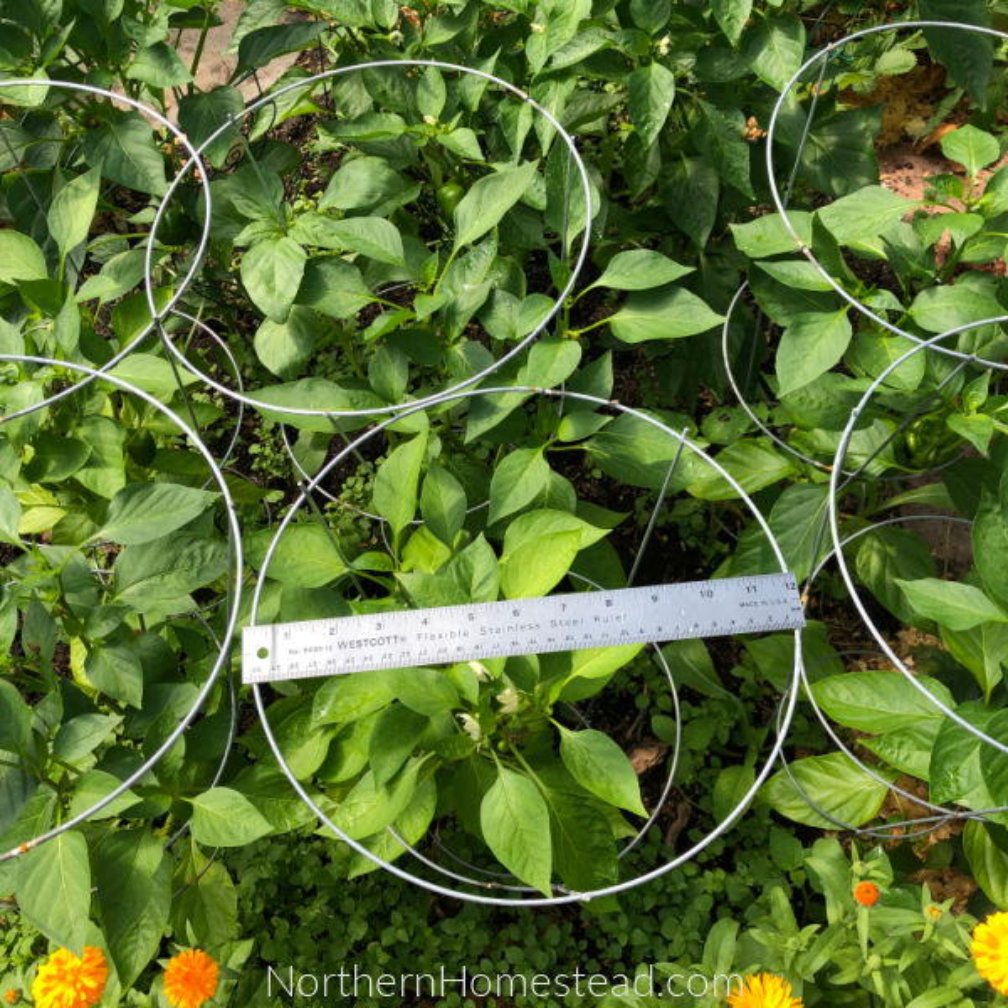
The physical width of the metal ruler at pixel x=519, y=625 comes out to 1.1 inches.
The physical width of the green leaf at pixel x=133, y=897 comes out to 1.6 inches.
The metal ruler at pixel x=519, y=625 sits 28.0 inches from the camera.
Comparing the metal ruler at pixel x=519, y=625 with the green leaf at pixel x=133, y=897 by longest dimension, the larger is the metal ruler.
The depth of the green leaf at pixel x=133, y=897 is 28.8 inches.
